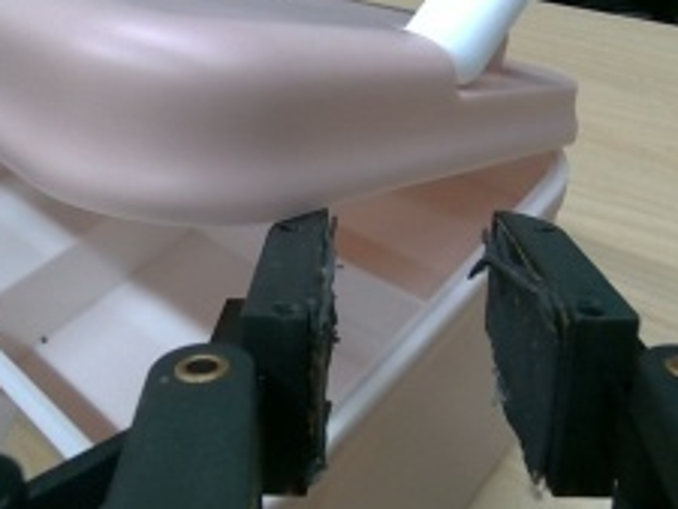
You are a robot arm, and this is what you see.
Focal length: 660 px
Please give distance of point (272, 347) from point (471, 37). Answer in mm.
Answer: The 3D distance between point (272, 347) and point (471, 37) comes to 88 millimetres.
Please give distance of point (173, 176) from point (462, 408). Answer in mm.
Answer: The 3D distance between point (173, 176) and point (462, 408) comes to 131 millimetres.
Please give distance of point (257, 176) from point (239, 200). Answer in mm.
Answer: The 3D distance between point (257, 176) and point (239, 200) comes to 4 millimetres.
the camera and point (257, 176) more than 53 millimetres apart? Answer yes or no.
Answer: yes
quick q: point (471, 37) under 200 millimetres from the cam? Answer yes or no.
Answer: yes
Distance of point (634, 55) from the lens? Answer in mm.
Answer: Point (634, 55) sits 483 millimetres from the camera.
Let me know the depth of point (173, 176). Answer in mm.
Answer: In camera coordinates, point (173, 176) has a depth of 92 millimetres.
